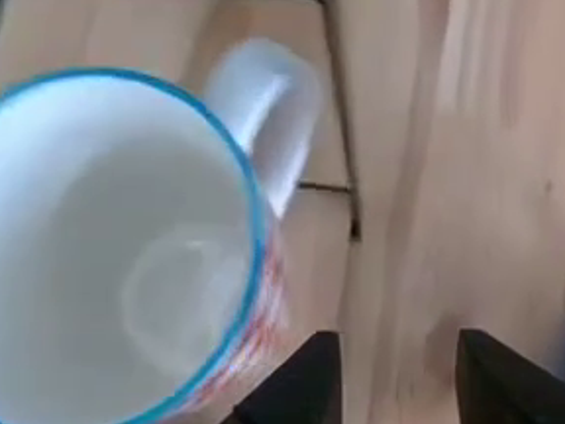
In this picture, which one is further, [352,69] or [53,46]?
[53,46]

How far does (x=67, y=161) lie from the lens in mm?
176

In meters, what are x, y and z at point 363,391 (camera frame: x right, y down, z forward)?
(0.036, 0.078, 0.272)

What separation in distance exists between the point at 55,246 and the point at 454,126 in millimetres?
187

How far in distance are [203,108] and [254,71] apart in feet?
0.063

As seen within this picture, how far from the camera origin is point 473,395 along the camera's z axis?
0.089 meters

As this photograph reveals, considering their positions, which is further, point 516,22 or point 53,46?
point 53,46

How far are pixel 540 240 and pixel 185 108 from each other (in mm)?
187

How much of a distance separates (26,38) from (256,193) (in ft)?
0.825

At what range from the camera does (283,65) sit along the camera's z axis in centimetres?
16.4

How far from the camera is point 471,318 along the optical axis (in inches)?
10.74

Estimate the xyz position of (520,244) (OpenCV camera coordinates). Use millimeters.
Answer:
(107, 14, 278)

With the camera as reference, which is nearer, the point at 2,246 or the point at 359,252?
the point at 2,246

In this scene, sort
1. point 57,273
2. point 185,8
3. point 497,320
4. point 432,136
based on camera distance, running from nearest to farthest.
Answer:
point 57,273 → point 497,320 → point 432,136 → point 185,8

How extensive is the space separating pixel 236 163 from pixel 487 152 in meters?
0.176

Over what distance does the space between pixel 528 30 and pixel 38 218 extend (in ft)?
0.784

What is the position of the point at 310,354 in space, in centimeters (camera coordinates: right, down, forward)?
(0.4, 2.1, 9.3)

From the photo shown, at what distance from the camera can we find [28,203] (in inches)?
6.89

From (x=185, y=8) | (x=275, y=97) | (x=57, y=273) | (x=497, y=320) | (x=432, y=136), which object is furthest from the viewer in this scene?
(x=185, y=8)

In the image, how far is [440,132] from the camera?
29.7 centimetres

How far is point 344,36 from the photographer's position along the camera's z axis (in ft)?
1.043

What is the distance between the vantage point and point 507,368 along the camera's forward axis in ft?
0.281

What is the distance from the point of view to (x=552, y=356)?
263mm
